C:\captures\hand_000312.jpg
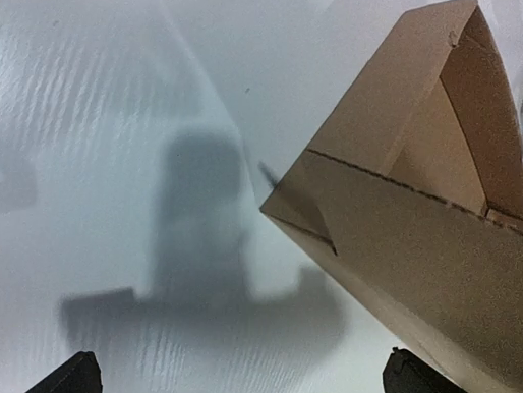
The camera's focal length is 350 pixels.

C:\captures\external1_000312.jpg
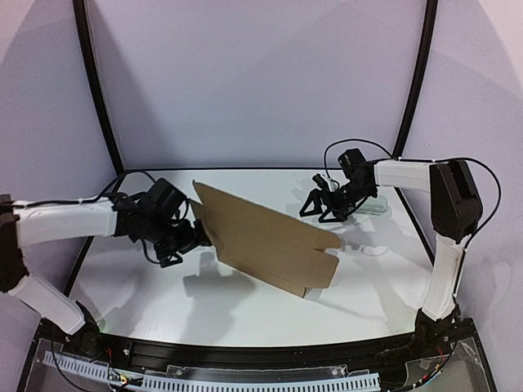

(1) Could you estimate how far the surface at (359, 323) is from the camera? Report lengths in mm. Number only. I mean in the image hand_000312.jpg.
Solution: 268
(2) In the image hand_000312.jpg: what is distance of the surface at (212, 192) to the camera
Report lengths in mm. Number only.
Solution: 174
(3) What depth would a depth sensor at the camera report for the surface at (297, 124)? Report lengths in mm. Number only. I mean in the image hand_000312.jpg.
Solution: 193
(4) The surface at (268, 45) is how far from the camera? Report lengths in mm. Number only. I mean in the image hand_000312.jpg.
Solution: 174
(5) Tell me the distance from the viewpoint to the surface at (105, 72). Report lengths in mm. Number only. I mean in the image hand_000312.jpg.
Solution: 135
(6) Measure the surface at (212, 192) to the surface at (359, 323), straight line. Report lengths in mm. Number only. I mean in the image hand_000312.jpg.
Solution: 176
